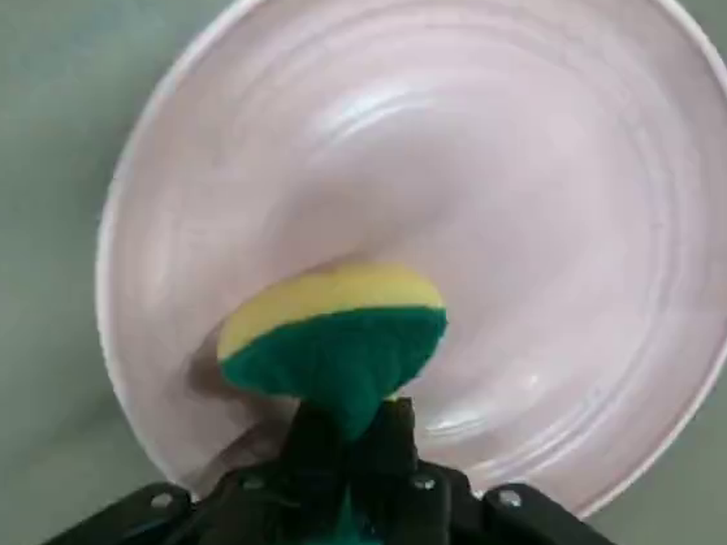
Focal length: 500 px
Question: Is the pink plate at (527,210) less than 200 mm from the camera? Return a boolean.
Answer: True

Question: Compare the depth of pixel (587,241) and the sponge at (338,340); which is closer to the camera?
Answer: The sponge at (338,340).

Question: Find the distance between pixel (588,275) and the camera. A rough figure will do.
Answer: 171 mm.

Question: How much distance lies between the sponge at (338,340) and the pink plate at (527,210), point to point? A rough figure will do.
Answer: 75 mm.

